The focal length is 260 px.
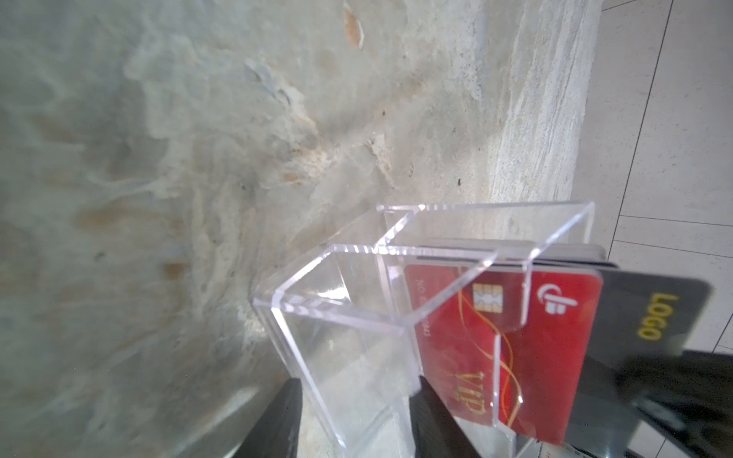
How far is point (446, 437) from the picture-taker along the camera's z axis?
6.4 cm

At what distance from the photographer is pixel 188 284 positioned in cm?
6.5

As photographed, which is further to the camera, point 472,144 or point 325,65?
point 472,144

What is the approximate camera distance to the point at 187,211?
6.2 cm

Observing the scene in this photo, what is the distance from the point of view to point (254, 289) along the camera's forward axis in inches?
3.01

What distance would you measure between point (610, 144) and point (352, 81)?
1.671ft

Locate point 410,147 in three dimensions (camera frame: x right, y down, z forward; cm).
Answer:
(2.4, -3.8, 11.2)

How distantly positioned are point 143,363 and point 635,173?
1.938 ft

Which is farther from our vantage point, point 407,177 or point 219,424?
point 407,177

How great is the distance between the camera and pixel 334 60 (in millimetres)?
80

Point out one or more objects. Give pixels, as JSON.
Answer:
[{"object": "black card", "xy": [650, 321]}, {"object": "clear box", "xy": [344, 317]}]

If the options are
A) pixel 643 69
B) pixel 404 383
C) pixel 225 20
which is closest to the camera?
pixel 225 20

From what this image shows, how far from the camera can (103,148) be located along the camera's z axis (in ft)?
0.168

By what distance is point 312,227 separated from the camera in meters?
0.086

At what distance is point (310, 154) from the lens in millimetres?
81

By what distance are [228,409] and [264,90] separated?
0.087 metres

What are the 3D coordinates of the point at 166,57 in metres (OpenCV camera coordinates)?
(-0.040, -0.037, 0.055)

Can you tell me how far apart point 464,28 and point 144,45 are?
5.14 inches
